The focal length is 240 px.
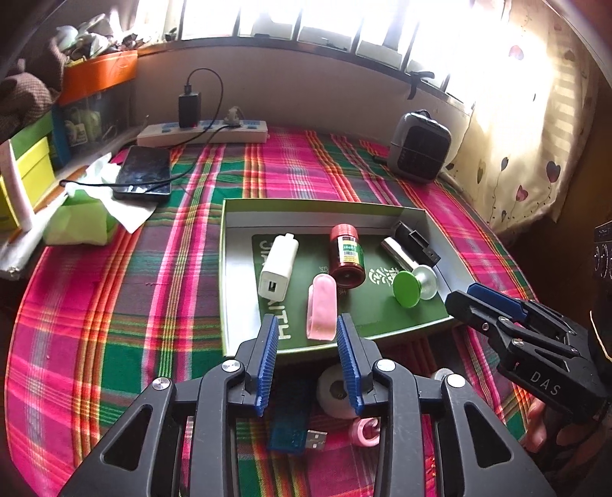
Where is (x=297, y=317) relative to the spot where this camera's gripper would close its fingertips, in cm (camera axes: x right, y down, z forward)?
(-0.5, 0.9, 4.5)

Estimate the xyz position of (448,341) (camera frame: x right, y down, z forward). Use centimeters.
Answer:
(13.9, 7.9, 18.8)

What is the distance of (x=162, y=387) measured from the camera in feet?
0.20

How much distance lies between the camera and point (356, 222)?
255 mm

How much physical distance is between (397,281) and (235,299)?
0.14 meters

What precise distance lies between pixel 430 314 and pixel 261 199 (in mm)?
196

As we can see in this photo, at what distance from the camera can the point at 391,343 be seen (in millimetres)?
161

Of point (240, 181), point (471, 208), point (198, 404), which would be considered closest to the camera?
point (198, 404)

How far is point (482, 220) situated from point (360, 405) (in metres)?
0.52

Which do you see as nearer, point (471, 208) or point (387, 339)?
point (387, 339)

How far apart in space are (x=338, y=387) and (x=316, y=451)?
0.05m

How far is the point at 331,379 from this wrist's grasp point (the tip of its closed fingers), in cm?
4.3

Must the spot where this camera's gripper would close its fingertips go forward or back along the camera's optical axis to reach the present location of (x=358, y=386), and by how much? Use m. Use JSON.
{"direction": "back", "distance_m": 0.061}

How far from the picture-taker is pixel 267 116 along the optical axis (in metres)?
0.48

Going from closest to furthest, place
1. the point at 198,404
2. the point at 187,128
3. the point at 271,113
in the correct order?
the point at 198,404, the point at 187,128, the point at 271,113

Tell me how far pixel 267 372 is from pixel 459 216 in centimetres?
44.3

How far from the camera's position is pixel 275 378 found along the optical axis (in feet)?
0.46

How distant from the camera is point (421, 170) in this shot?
0.40 metres

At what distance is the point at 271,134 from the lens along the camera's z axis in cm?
43.4

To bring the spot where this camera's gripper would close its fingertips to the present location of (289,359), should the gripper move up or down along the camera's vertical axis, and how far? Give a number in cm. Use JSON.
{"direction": "down", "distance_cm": 2.5}

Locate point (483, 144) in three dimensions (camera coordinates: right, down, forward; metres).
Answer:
(0.508, -0.330, 0.467)

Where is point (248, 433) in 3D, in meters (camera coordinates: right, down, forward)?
(-0.035, 0.108, 0.115)

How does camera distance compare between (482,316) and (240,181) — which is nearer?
(482,316)

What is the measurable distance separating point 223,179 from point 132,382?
252 millimetres

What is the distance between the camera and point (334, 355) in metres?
0.14

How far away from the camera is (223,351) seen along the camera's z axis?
0.11 metres

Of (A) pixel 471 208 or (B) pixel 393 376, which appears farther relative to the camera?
(A) pixel 471 208
